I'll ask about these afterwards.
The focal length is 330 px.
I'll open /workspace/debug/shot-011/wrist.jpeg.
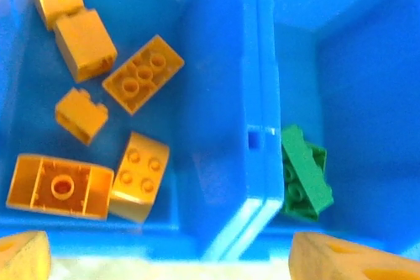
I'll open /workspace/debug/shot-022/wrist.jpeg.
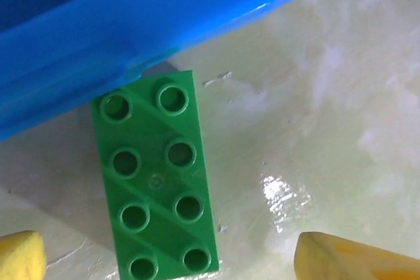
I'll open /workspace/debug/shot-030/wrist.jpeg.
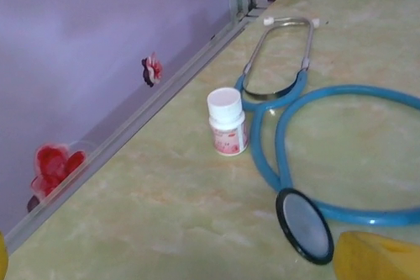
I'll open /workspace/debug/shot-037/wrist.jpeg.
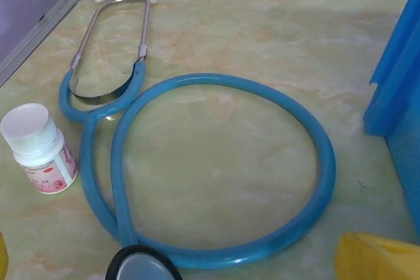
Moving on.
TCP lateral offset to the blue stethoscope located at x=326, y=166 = Right by 0.090 meters.
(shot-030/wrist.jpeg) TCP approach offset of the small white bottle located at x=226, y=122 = 0.152 meters.
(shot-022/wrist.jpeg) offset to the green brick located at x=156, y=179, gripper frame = Left by 0.004 meters, up by 0.011 meters, forward by 0.008 meters.
